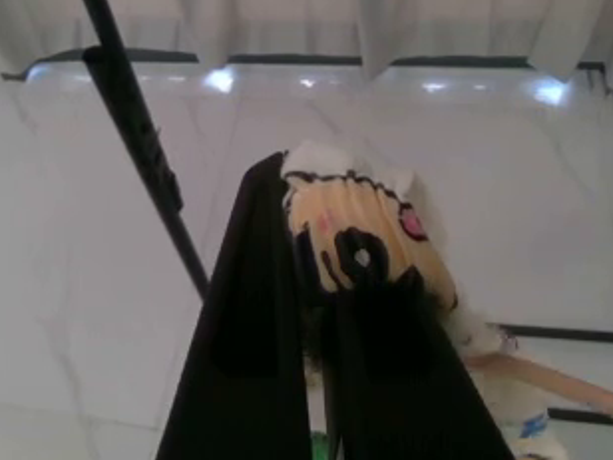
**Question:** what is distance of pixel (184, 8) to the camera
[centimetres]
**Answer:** 144.4 centimetres

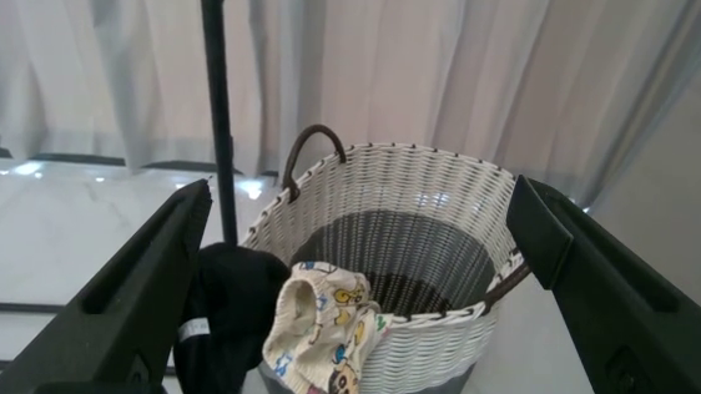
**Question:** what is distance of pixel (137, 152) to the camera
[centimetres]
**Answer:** 134.4 centimetres

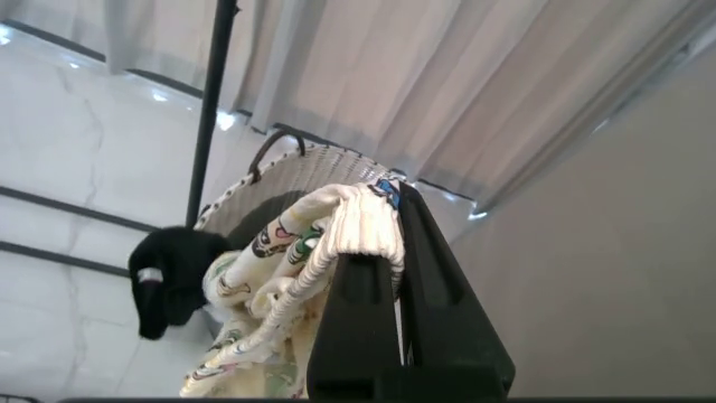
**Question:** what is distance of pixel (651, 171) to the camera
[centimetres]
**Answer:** 89.2 centimetres

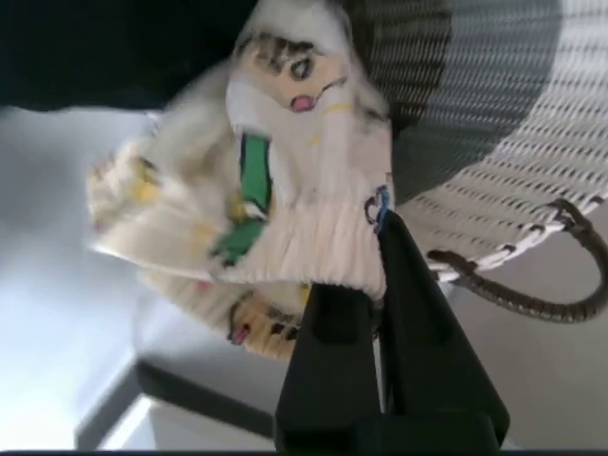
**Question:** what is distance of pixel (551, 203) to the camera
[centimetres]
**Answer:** 32.7 centimetres

